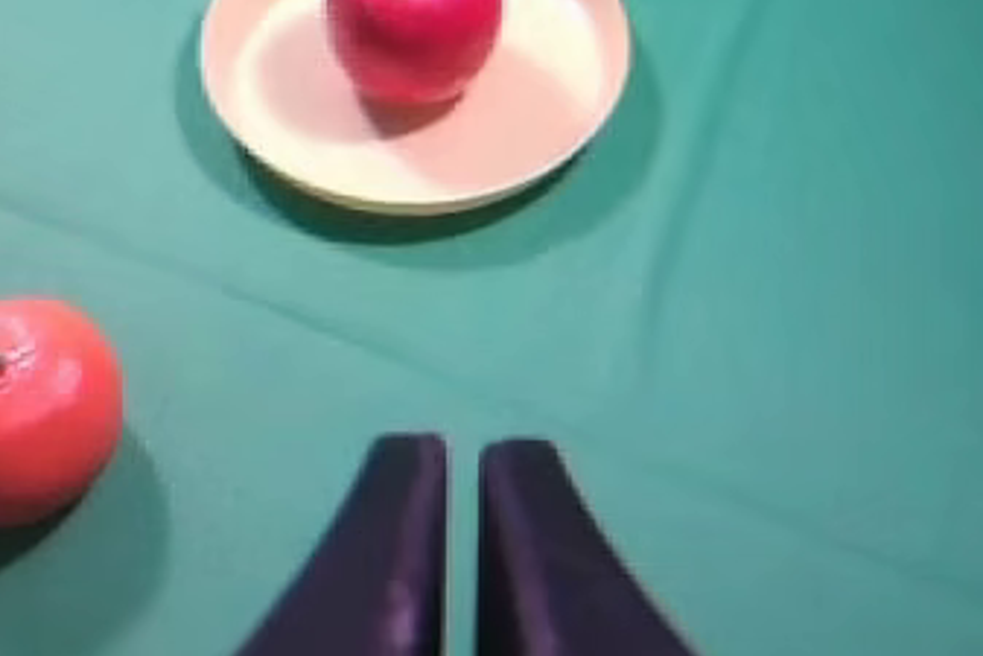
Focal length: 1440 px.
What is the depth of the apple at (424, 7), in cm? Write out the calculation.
Real span: about 7.2 cm
Opposite edges: (325, 7), (500, 7)
Span in the image = 500 - 325 = 175 px
Depth = focal length * real span / span in the image = 1440 * 7.2 / 175 = 59.2 cm
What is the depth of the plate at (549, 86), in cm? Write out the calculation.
Real span: about 18.5 cm
Opposite edges: (202, 55), (628, 55)
Span in the image = 628 - 202 = 426 px
Depth = focal length * real span / span in the image = 1440 * 18.5 / 426 = 62.5 cm
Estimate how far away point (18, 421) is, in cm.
46.8
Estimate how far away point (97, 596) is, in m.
0.483
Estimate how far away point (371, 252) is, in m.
0.578
